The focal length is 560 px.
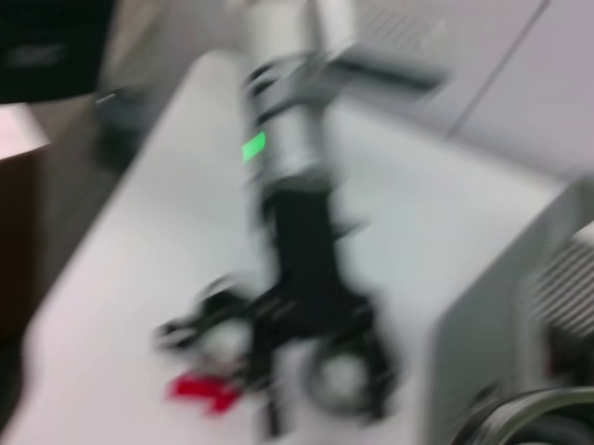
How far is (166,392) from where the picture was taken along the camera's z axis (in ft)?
1.43

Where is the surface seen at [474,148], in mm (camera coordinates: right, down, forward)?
(220, -99, 723)

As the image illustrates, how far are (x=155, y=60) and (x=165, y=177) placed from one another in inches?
8.72

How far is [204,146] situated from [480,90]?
0.33 metres

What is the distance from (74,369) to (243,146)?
0.30m

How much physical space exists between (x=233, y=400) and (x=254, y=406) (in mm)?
19

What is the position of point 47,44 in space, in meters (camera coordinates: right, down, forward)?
(-0.291, -0.207, 0.649)

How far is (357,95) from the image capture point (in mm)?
698

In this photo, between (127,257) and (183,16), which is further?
(183,16)

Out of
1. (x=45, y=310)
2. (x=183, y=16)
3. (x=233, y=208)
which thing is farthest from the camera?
(x=183, y=16)

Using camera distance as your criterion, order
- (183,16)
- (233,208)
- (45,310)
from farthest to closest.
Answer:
(183,16), (233,208), (45,310)

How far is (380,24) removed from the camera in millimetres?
626

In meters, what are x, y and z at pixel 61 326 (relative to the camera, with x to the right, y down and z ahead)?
(-0.186, 0.078, 0.438)

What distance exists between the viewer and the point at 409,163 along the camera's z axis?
0.72 m

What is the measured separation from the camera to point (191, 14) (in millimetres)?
659

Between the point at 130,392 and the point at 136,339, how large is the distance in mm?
44

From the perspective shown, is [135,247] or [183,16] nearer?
[135,247]

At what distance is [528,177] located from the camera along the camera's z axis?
0.75 m

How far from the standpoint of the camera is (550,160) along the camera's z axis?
722 millimetres

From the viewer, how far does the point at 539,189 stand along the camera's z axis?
76.7cm

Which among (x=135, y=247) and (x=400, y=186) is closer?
(x=135, y=247)

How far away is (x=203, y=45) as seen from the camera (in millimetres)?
686

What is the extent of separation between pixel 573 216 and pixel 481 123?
277 millimetres
